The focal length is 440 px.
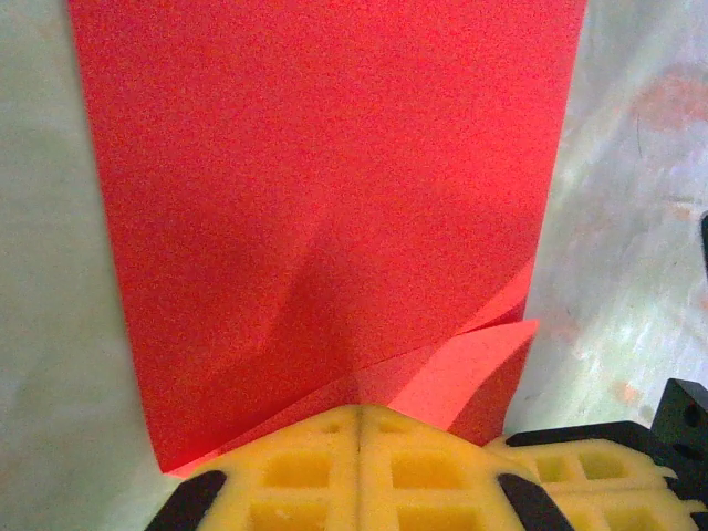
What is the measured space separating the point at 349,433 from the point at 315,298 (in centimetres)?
2.5

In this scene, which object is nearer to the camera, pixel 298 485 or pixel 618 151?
pixel 298 485

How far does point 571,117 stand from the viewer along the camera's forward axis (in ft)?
0.410

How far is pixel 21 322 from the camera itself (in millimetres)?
51

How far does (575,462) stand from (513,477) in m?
0.064

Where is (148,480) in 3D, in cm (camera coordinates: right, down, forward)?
(-3.2, 3.3, 6.7)

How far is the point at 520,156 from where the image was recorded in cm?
11.1

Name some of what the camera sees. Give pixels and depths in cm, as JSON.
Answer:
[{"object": "sheet", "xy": [333, 199], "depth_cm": 7.5}]

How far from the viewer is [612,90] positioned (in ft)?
0.454

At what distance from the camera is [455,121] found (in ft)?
0.297

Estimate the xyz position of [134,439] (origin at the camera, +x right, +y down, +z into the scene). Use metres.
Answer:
(-0.032, 0.026, 0.064)

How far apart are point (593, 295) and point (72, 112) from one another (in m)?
0.179

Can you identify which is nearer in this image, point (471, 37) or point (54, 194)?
point (54, 194)

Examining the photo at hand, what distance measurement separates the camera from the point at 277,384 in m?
0.077

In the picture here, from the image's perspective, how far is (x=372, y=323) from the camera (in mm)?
90

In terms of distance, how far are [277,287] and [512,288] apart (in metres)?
0.078

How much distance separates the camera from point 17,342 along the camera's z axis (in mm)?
51

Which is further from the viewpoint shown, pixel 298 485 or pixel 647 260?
pixel 647 260
